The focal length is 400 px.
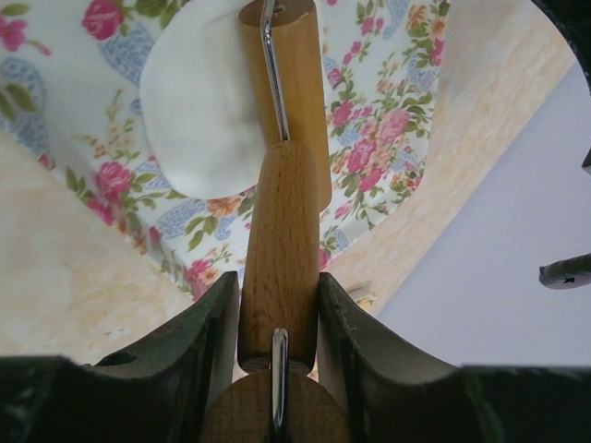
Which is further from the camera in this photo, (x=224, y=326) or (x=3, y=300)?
(x=3, y=300)

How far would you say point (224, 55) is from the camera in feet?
0.559

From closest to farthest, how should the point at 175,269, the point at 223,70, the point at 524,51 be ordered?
1. the point at 223,70
2. the point at 175,269
3. the point at 524,51

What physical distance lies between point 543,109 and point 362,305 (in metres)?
0.335

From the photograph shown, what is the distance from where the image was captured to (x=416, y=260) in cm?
60.3

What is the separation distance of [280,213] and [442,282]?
516 millimetres

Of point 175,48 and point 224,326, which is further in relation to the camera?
point 175,48

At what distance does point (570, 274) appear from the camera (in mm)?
160

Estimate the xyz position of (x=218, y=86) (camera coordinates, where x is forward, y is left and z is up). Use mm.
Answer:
(178, 35, 61)

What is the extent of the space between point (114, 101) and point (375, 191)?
242 mm

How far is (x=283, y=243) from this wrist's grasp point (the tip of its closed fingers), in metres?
0.023

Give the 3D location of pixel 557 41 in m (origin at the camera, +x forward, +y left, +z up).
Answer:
(0.401, -0.261, 0.180)

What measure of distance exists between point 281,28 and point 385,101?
139 mm

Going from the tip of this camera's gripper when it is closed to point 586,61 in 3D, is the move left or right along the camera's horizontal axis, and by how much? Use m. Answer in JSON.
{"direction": "right", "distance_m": 0.141}

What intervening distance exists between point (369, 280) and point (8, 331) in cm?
40.1

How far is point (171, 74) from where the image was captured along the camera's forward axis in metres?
0.161

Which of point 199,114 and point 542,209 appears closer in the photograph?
point 199,114

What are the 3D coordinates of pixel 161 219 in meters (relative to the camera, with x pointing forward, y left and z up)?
(0.210, 0.072, 0.001)

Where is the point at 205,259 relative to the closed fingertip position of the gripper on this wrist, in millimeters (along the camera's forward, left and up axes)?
(111, 52, -4)

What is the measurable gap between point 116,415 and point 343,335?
6.2 centimetres

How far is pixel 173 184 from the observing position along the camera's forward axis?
199 mm

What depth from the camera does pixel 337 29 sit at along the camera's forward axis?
0.661 ft

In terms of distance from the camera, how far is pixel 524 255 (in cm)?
52.4

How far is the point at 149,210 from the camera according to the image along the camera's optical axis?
0.659 ft

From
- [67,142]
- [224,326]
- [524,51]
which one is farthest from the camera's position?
[524,51]

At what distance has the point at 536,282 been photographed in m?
0.515

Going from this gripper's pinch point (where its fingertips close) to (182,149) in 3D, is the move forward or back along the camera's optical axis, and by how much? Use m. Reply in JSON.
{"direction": "forward", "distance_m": 0.040}
